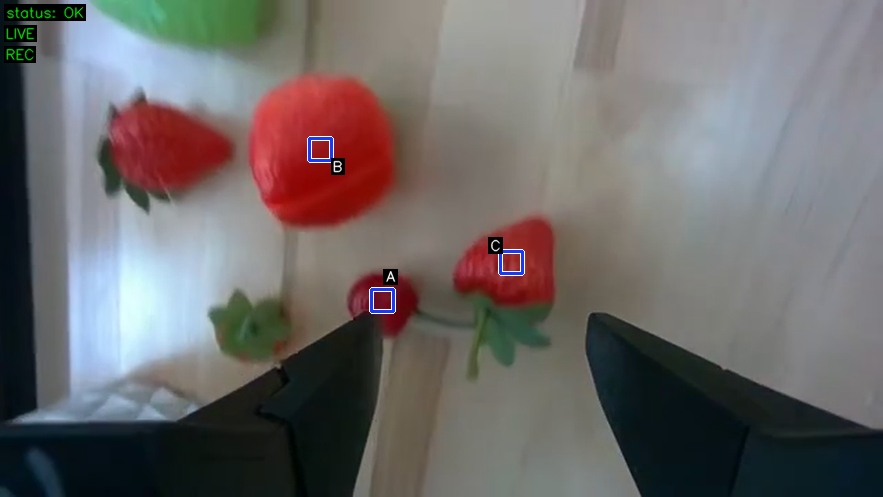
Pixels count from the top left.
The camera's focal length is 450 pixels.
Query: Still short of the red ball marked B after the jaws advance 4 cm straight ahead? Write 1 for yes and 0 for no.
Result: 0
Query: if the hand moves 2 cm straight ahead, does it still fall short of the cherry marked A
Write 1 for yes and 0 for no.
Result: 1
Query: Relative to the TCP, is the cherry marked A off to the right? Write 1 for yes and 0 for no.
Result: 0
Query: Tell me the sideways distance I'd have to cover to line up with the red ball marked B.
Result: 4 cm left
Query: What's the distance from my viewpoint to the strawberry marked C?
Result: approx. 13 cm
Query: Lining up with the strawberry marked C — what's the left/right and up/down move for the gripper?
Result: 1 cm right; 1 cm up
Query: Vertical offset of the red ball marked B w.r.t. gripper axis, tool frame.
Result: 4 cm up
